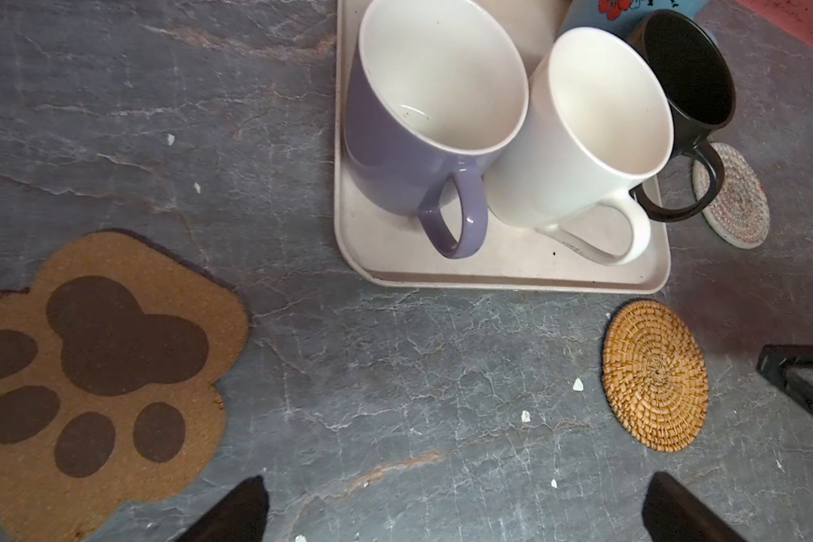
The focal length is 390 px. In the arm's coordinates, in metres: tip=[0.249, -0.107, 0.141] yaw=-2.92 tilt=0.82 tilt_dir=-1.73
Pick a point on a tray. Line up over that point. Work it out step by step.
Tray: at (504, 278)
Going straight down, the gripper lands at: (362, 444)
Offset right in the picture ≈ 0.090 m
Offset up in the picture ≈ 0.096 m
Picture right, in the arm's axes = (cos(yaw), sin(yaw)) = (cos(-2.92), sin(-2.92)) = (-0.976, -0.220)
Picture up, in the arm's axes = (-sin(yaw), cos(yaw)) = (0.220, -0.976)
Move = offset right * picture right + offset up * picture up = 0.090 * (-0.976, -0.220) + 0.096 * (0.220, -0.976) = (-0.067, -0.113) m
Target = tip + move = (0.249, -0.107) + (-0.067, -0.113) = (0.182, -0.220) m
Distance to move = sqrt((-0.067)^2 + (-0.113)^2) = 0.131 m
Lined up to begin with (within 0.02 m)? 0.131 >= 0.02, so no
